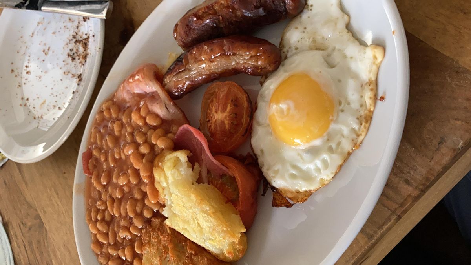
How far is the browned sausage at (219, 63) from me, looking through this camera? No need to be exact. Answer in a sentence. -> In this image, the depth of the browned sausage at (219, 63) is roughly 36 cm.
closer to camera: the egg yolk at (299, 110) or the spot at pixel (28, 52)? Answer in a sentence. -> Looking at the egg yolk at (299, 110) and the spot at pixel (28, 52), what sits nearer the lens is the egg yolk at (299, 110).
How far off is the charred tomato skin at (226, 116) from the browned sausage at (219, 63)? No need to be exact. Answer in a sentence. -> Between the browned sausage at (219, 63) and the charred tomato skin at (226, 116), the distance is 4 cm.
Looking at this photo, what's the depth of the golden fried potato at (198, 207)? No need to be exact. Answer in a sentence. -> The golden fried potato at (198, 207) is at a depth of 35 cm.
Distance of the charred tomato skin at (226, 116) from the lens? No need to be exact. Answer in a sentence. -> The charred tomato skin at (226, 116) sits 37 cm from the camera.
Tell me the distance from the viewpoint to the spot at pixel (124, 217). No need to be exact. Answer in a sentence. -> Along the camera's viewing axis, the spot at pixel (124, 217) is 40 cm out.
